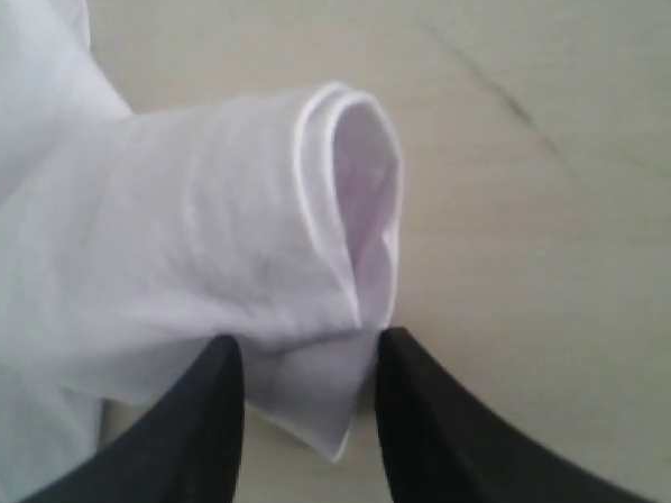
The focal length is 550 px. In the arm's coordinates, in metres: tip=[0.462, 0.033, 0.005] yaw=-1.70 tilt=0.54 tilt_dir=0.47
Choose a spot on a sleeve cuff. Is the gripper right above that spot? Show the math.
Sleeve cuff: at (334, 261)
Where the gripper would land: (317, 378)
Gap right in the picture ≈ 0.008 m
Gap up in the picture ≈ 0.025 m
Picture right, in the arm's axes = (cos(yaw), sin(yaw)) = (cos(-1.70), sin(-1.70)) = (-0.129, -0.992)
Picture up, in the arm's axes = (-sin(yaw), cos(yaw)) = (0.992, -0.129)
Move = gap right × picture right + gap up × picture up = 0.008 × (-0.129, -0.992) + 0.025 × (0.992, -0.129) = (0.024, -0.011) m
New position = tip + move = (0.462, 0.033) + (0.024, -0.011) = (0.486, 0.022) m
Distance to move = √(0.024² + (-0.011)²) = 0.026 m
Lined up (within 0.02 m)? 0.026 ≥ 0.02, so no
